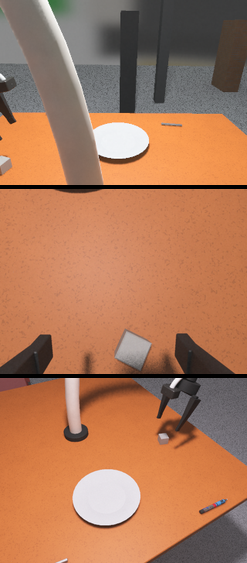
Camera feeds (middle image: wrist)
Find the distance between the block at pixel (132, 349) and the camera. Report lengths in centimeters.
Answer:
The depth is 16.4 centimeters.
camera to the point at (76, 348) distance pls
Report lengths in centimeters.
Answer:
Approximately 18.9 centimeters.
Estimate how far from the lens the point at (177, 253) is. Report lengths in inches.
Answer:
Looks like 8.6 inches.
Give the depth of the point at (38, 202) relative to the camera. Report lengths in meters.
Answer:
Depth: 0.221 meters.
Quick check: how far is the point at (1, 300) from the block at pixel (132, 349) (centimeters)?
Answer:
Around 17.0 centimeters, point to point.
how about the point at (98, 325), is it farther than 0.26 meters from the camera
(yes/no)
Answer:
No
